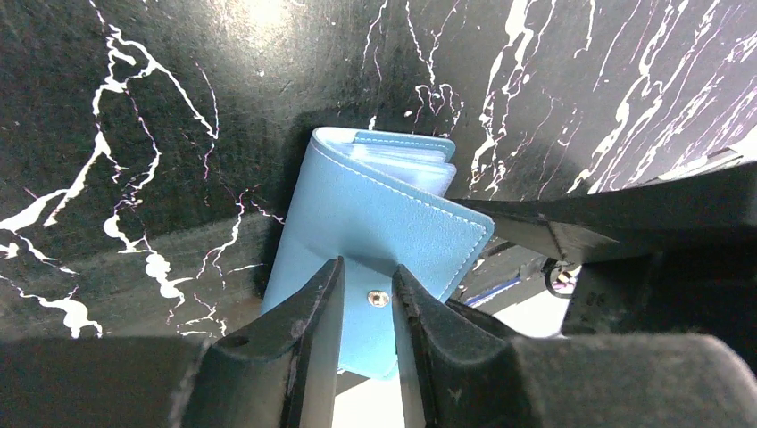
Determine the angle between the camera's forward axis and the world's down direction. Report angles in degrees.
54
